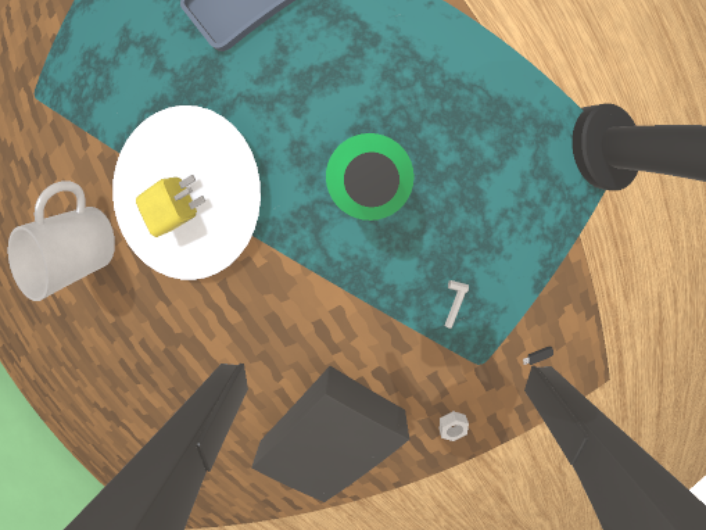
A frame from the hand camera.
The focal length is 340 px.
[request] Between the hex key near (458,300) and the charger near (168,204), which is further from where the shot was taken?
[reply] The hex key is further.
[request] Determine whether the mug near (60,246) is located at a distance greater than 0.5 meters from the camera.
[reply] no
